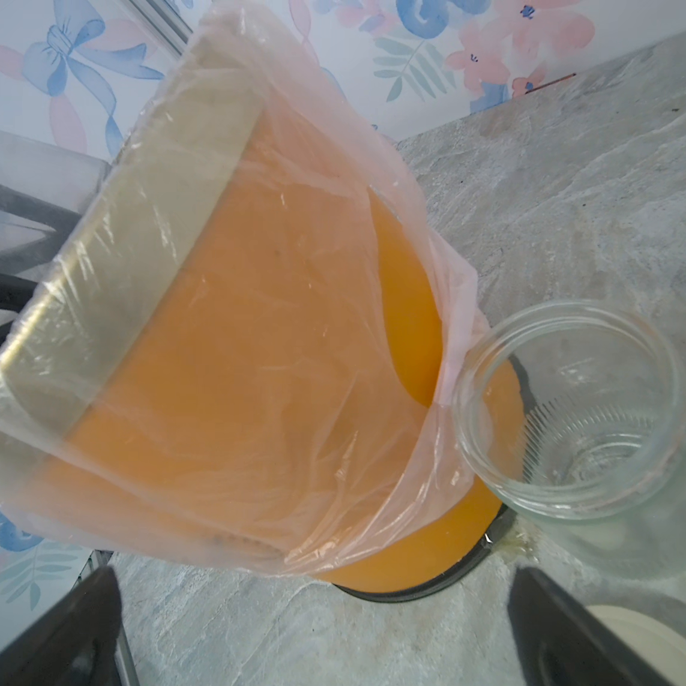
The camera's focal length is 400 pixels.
How far above or below the gripper's pointing line does the bin near <259, 373> sit in the in-hand camera (inches)?
=> Roughly 0.9 in up.
What's the approach-axis offset to the bin near <259, 373> from the fingertips (inches)?
=> 2.3 in along the approach axis.
Is the bin near <259, 373> located at the right of the gripper, in this picture? Answer yes or no.
=> No
